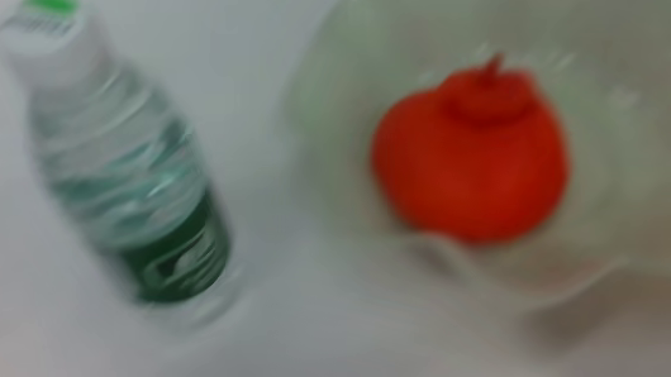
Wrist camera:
How wide is the bottle near (120, 176) from the gripper's point of view (centimeters)? 6
